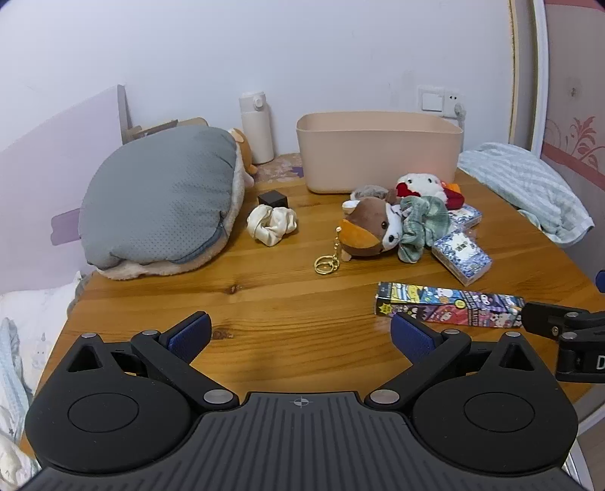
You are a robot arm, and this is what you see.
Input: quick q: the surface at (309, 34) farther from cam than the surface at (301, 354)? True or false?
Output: True
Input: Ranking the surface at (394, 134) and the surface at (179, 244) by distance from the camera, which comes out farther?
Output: surface at (394, 134)
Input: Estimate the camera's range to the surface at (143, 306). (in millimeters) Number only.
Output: 298
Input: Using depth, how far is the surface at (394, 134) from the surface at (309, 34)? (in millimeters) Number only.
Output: 402
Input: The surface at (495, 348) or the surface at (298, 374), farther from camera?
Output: surface at (298, 374)
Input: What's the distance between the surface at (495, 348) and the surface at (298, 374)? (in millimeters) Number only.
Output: 179
